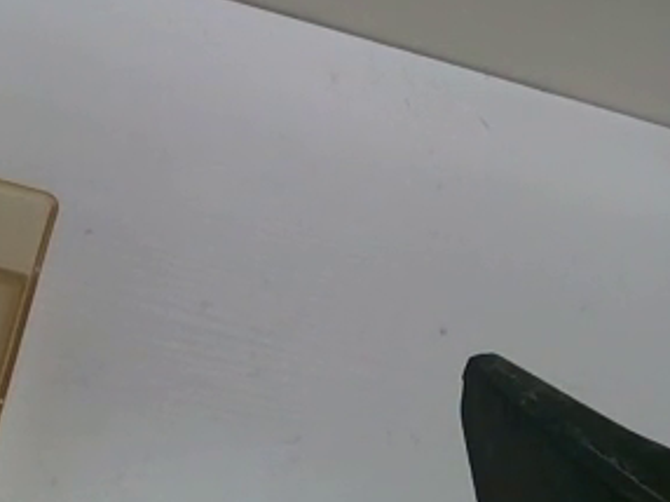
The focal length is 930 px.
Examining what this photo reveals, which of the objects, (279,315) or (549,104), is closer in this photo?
(279,315)

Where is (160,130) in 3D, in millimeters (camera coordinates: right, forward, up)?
(-86, 449, 59)

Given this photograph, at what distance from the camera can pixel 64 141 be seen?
42.7cm

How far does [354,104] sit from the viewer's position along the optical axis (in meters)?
0.501

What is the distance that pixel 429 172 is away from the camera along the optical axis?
0.497 metres

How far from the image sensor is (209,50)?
48.3 centimetres

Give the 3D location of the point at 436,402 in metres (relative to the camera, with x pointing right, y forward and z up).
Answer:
(0.046, 0.433, -0.070)

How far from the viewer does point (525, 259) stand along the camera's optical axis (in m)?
0.492

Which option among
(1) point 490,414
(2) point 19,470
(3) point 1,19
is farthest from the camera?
(3) point 1,19

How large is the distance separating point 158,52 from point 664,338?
30.0cm

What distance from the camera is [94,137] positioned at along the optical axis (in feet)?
1.425

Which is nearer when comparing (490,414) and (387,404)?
(490,414)

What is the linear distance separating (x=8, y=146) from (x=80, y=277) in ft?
0.242

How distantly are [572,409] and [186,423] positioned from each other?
0.287 meters

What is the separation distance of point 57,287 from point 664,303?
316 mm

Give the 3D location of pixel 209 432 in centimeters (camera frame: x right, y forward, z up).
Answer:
(-5.3, 38.7, -7.7)

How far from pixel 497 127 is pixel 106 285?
0.799 ft

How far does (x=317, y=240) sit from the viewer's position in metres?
0.452

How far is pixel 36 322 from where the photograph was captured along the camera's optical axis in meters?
0.382

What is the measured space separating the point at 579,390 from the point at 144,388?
214 mm

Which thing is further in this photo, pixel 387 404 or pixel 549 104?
pixel 549 104

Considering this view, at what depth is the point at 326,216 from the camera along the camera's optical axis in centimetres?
46.0

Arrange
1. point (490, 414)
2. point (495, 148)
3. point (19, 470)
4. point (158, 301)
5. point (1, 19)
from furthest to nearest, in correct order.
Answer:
point (495, 148) > point (1, 19) > point (158, 301) > point (19, 470) > point (490, 414)
